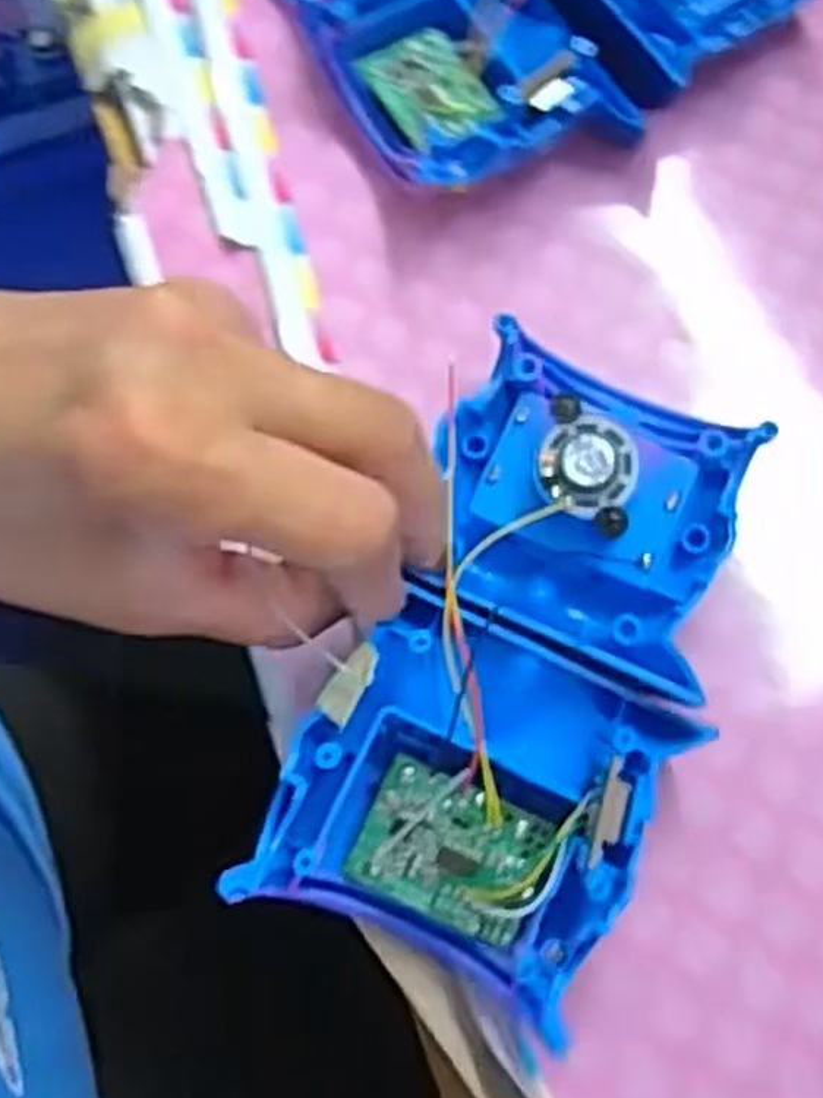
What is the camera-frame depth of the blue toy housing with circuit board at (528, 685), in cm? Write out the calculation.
Opposite edges: (659, 406), (407, 942)
Actual size parallel to the image plane ≈ 14.8 cm
Apparent size = √((659 - 407)² + (942 - 406)²) = 592 px
Focal length ≈ 1100 px
Depth = focal length · actual size / apparent size = 1100 · 14.8 / 592 = 27.5 cm
